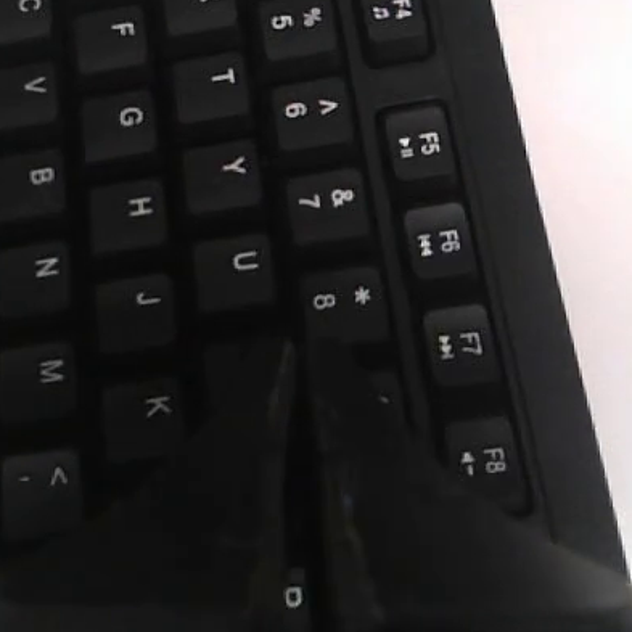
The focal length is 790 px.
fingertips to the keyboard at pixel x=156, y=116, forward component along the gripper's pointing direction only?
Roughly 53 millimeters
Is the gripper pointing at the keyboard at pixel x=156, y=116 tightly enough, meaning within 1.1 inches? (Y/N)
N
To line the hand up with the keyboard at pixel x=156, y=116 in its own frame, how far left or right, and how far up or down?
Left 27 millimeters / up 38 millimeters
